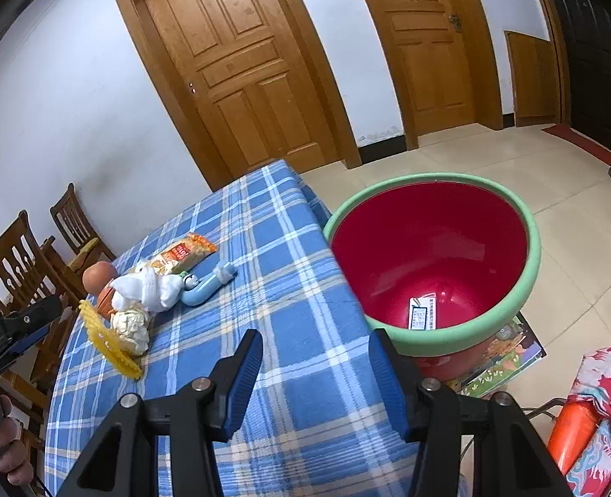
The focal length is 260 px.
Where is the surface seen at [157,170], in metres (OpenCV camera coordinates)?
(-0.961, -0.526, 1.440)

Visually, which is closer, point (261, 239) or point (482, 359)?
point (261, 239)

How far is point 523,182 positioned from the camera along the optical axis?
0.99m

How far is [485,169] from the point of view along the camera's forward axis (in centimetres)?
118.2

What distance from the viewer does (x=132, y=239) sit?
66.11 inches

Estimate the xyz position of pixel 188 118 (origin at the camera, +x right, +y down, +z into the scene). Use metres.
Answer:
(-0.720, -0.813, 1.338)

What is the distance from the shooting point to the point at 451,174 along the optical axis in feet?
0.97

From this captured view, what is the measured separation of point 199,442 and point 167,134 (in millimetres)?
1697

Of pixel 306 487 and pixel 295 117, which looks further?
pixel 295 117

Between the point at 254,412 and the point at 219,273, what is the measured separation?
14.6cm

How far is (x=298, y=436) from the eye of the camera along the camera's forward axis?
127 millimetres

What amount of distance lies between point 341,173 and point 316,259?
1503 mm

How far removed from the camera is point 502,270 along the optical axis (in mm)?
270

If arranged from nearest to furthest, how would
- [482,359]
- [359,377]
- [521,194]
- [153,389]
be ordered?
[359,377]
[153,389]
[482,359]
[521,194]

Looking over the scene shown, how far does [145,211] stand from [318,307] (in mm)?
1831

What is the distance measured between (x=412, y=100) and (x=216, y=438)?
208.5 cm

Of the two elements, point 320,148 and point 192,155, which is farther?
point 320,148

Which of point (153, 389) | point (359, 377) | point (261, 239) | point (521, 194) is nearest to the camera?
point (359, 377)

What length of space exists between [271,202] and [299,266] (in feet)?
0.49

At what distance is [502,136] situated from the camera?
141.2cm

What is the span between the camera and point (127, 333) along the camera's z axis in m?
0.21

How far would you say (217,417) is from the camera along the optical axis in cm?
6.4

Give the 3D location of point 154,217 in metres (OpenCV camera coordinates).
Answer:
(-1.080, -0.238, 1.629)
